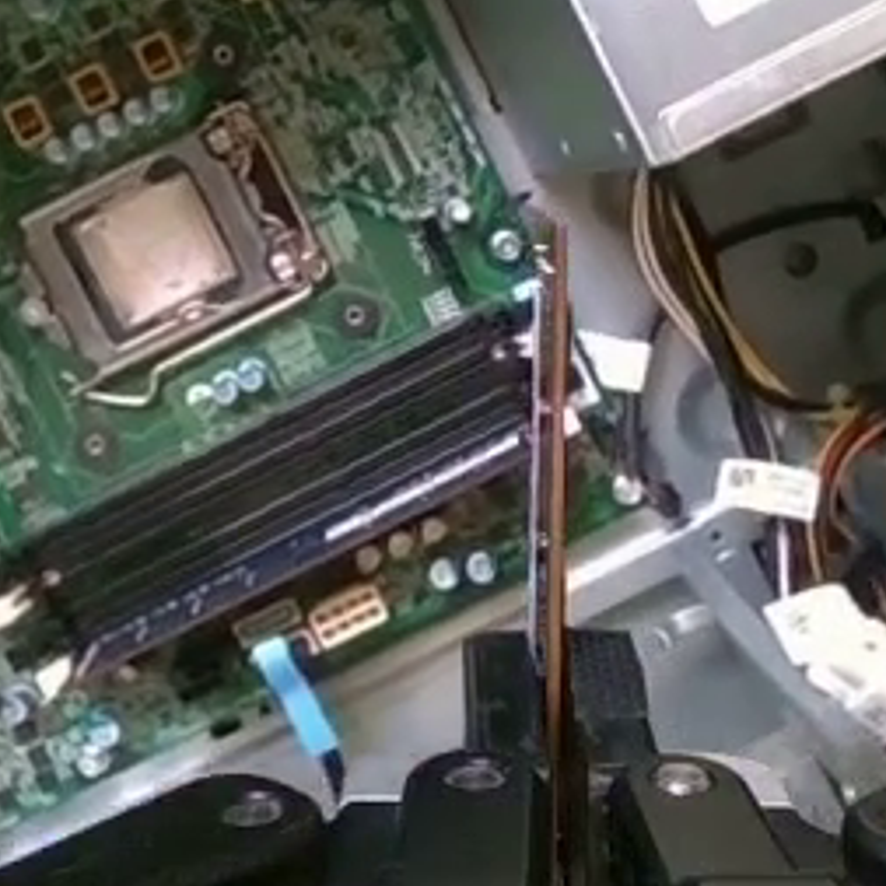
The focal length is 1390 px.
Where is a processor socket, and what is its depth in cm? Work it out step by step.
Location: (180, 246)
Edges: (56, 314), (288, 190)
Span in the image = sqrt((288 - 56)^2 + (314 - 190)^2) = 263 px
Real span: about 6.7 cm
Depth = focal length * real span / span in the image = 1390 * 6.7 / 263 = 35.4 cm
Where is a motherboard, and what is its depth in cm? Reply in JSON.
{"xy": [1, 271], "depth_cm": 35.5}
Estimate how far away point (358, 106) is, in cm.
35.8
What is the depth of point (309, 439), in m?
0.356
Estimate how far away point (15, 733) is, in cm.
36.1
